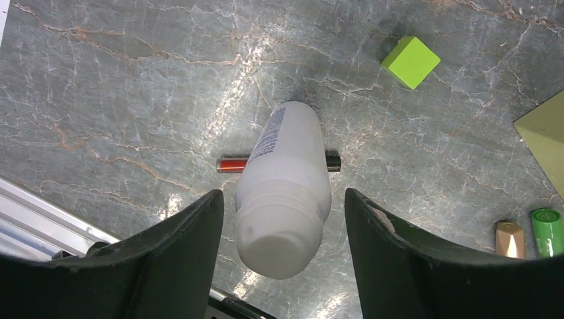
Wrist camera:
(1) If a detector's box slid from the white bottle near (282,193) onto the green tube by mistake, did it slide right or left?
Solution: right
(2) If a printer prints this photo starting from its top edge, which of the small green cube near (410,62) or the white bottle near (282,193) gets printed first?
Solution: the small green cube
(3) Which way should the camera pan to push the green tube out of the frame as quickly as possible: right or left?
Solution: left
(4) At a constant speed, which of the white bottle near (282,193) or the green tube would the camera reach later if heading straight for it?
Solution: the green tube
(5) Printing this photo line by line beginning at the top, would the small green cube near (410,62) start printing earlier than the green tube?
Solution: yes
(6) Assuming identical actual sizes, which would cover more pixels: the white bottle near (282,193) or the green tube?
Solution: the white bottle
